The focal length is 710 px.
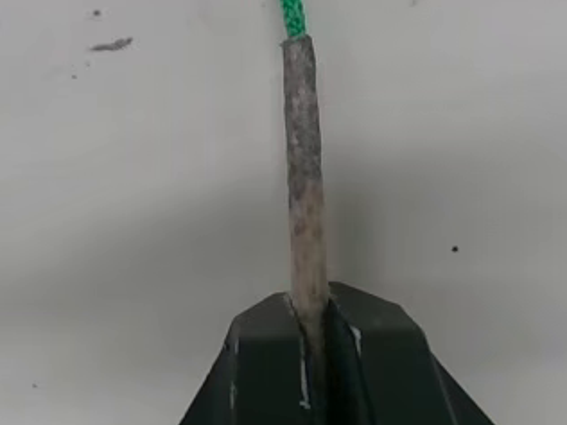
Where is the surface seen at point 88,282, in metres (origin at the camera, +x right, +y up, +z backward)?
(-0.028, -0.010, -0.099)

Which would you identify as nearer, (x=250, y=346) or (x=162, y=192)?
(x=250, y=346)

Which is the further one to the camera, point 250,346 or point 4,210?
point 4,210

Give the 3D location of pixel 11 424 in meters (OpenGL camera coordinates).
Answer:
(-0.039, -0.030, -0.096)

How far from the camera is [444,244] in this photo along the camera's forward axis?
10.3 centimetres

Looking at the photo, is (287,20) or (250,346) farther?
(287,20)

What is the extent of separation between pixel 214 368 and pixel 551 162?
62 millimetres

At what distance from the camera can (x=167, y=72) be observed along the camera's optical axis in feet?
0.34

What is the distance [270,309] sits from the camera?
0.09m

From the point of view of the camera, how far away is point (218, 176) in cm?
10.1

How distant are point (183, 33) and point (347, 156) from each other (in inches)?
1.18

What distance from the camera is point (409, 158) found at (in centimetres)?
10.5

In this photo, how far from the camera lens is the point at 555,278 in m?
0.11

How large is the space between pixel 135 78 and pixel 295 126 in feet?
0.08

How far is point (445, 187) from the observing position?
0.344 feet

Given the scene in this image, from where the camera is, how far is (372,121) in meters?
0.10

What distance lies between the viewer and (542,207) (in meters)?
0.11

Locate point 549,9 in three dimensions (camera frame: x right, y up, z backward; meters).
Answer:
(0.041, 0.031, -0.112)

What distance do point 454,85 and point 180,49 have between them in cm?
4.1

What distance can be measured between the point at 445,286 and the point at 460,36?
0.124 ft
